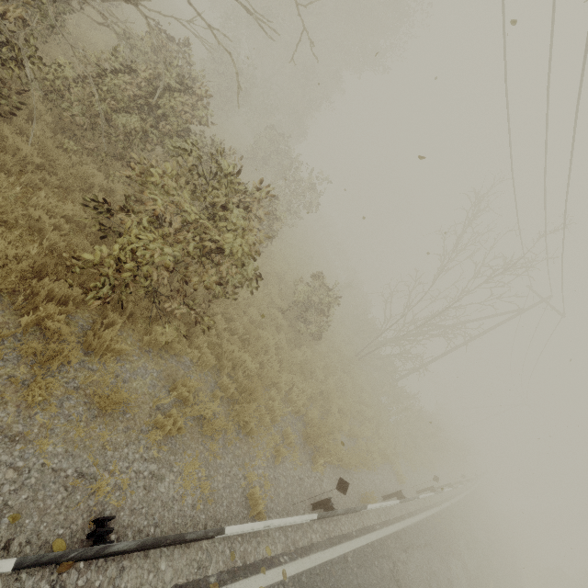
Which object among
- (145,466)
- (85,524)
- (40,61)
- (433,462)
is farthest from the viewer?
(433,462)

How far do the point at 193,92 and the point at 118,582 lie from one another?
9528mm

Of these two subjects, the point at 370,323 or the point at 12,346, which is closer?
the point at 12,346

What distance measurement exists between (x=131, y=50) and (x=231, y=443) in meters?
11.2

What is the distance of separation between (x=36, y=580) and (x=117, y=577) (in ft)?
2.67

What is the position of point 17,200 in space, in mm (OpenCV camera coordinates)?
(-4681, -1581, 4984)

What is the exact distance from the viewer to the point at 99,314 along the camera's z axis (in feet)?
16.6

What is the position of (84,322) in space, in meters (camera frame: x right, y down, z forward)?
(-3.34, 0.45, 4.70)

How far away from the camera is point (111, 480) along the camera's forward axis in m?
3.78

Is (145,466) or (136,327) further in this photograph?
(136,327)

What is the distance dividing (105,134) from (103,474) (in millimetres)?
6977

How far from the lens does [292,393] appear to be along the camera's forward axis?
28.3ft

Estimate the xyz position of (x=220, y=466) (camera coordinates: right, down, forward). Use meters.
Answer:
(-1.34, 3.12, 5.32)

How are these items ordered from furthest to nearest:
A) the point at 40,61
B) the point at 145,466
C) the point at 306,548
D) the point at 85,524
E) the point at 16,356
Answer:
the point at 306,548 → the point at 40,61 → the point at 145,466 → the point at 16,356 → the point at 85,524

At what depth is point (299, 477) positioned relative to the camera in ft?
23.2

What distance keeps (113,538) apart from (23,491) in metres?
1.15

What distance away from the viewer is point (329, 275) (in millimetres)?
24297

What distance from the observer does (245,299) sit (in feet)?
31.2

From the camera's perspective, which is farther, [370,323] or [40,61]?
[370,323]

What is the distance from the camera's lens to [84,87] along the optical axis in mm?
6188

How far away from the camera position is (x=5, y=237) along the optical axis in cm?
423

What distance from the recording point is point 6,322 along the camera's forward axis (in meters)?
3.75
